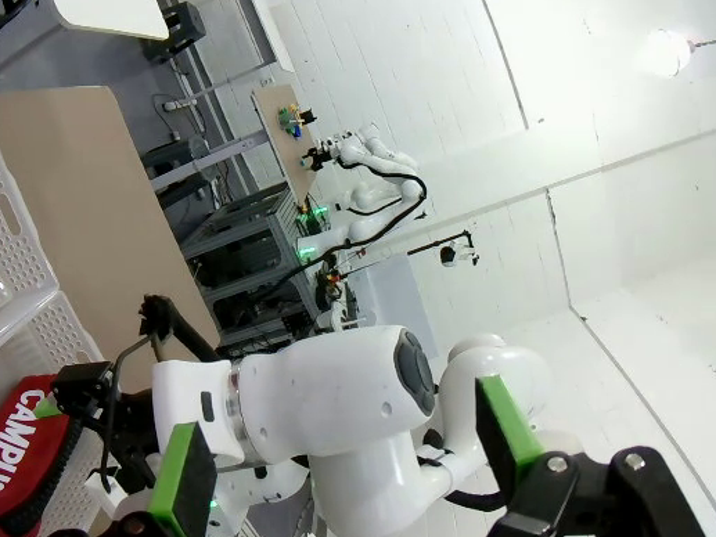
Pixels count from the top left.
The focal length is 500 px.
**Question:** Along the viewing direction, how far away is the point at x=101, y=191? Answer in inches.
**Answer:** Around 30.6in.

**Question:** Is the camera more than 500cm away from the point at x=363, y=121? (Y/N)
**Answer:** N

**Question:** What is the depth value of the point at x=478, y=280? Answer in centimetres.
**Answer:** Somewhere near 427.8cm.

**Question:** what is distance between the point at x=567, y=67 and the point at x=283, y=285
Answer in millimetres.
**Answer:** It's about 2795mm.

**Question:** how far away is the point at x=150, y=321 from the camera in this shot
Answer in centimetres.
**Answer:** The camera is 36.3cm from the point at x=150, y=321.

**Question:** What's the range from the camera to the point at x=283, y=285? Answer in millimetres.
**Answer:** It's about 2898mm away.

